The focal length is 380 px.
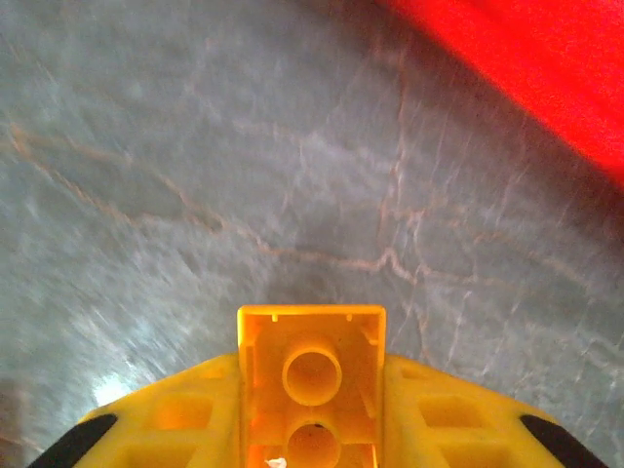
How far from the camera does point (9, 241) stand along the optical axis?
0.118 m

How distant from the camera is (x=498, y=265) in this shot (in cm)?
12.6

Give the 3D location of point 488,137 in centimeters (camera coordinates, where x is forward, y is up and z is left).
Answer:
(12.7, 3.1, -5.8)

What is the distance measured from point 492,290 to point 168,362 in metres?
0.108

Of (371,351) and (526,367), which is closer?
(371,351)

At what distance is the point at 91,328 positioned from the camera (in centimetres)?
11.9

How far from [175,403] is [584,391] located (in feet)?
0.429

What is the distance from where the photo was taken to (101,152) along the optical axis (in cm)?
12.1

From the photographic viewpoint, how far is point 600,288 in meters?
0.127

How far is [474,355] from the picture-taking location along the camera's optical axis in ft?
0.409

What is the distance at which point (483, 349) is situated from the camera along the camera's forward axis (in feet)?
0.409

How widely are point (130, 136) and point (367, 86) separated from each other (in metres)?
0.078

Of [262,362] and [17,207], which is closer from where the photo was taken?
[262,362]

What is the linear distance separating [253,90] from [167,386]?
91mm

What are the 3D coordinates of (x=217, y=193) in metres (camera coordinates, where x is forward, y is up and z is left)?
(0.122, 0.012, 0.031)

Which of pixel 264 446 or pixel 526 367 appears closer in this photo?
pixel 264 446

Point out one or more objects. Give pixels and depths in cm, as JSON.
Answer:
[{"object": "yellow brick", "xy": [312, 374], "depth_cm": 8.4}]

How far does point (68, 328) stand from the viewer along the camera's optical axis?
0.118 m
